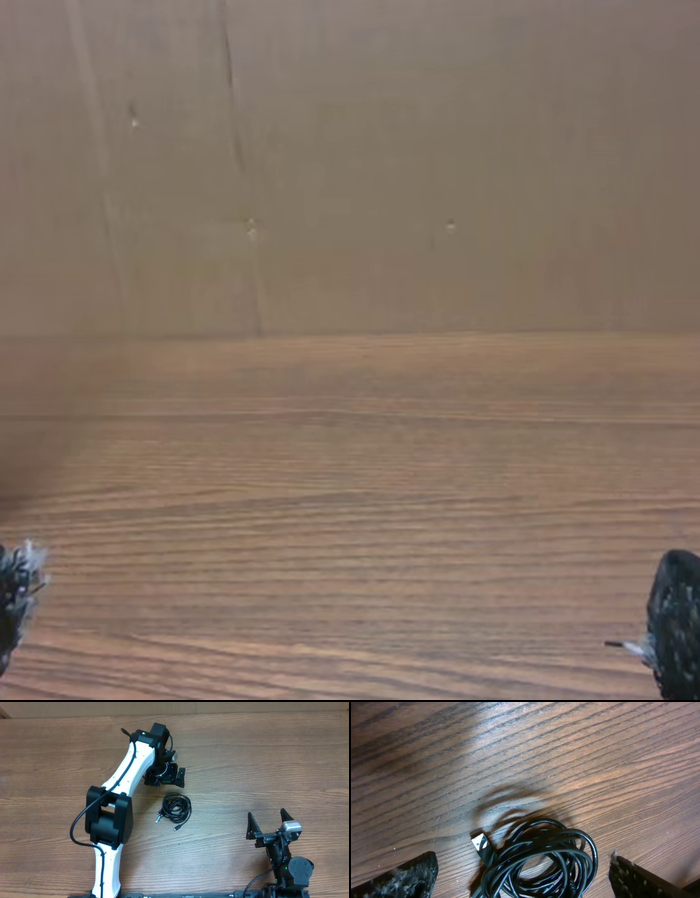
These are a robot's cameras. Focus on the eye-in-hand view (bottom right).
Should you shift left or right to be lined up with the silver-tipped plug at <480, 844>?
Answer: left
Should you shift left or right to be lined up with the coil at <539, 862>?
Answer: right
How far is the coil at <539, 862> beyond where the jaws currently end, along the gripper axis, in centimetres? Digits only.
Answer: 7.8
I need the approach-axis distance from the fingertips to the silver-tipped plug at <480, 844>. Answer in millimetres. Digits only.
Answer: 49
